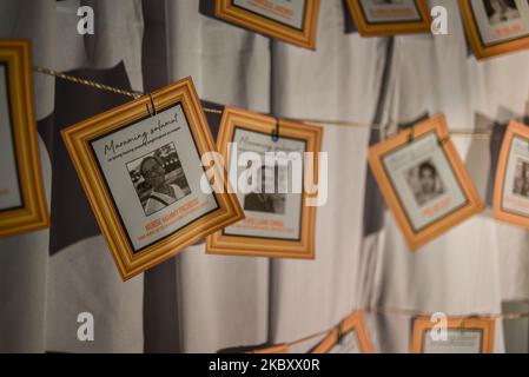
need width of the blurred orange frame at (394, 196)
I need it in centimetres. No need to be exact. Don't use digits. nineteen centimetres
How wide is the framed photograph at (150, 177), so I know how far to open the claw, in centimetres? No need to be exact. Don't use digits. twenty-one centimetres
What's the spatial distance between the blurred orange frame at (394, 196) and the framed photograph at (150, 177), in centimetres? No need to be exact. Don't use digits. forty-five centimetres
